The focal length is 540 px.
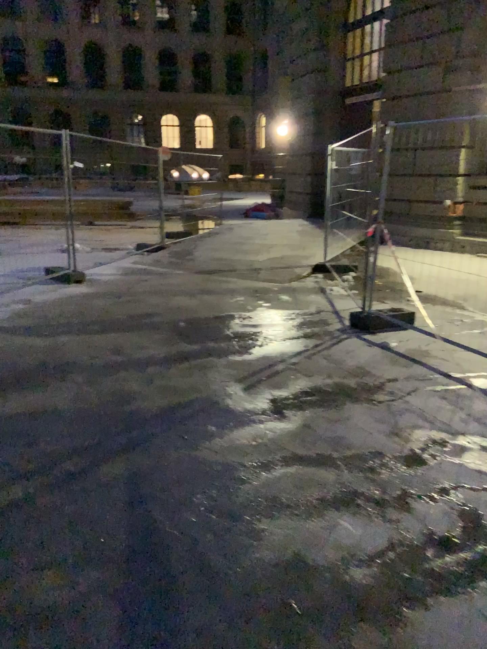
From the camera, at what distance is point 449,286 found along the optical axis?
177 inches

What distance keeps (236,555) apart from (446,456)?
141 cm

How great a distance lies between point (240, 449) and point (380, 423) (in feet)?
3.04

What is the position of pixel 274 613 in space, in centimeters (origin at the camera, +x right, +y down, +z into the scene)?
(11, 103, 187)

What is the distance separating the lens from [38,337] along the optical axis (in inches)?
189

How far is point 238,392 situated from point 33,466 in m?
1.47

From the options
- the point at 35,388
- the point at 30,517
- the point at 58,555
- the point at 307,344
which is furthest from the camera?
the point at 307,344

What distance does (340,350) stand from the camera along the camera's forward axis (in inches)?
183

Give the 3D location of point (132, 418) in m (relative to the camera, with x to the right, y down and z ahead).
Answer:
(-0.68, 0.62, 3.33)

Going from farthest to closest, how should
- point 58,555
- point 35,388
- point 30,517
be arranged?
point 35,388
point 30,517
point 58,555

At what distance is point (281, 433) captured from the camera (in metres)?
3.19

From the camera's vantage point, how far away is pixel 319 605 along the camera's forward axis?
6.26 feet

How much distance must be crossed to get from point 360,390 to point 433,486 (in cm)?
121

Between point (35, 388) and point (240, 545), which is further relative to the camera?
point (35, 388)

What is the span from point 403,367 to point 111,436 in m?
2.36

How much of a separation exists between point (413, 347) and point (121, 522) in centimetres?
326

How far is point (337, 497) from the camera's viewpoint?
2.57 meters

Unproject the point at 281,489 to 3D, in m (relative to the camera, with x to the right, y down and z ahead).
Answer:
(0.19, 0.84, 2.62)

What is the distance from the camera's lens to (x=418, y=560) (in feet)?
7.07

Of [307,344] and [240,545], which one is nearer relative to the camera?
[240,545]

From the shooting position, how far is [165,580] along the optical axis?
2.00 m

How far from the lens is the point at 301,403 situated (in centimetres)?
362
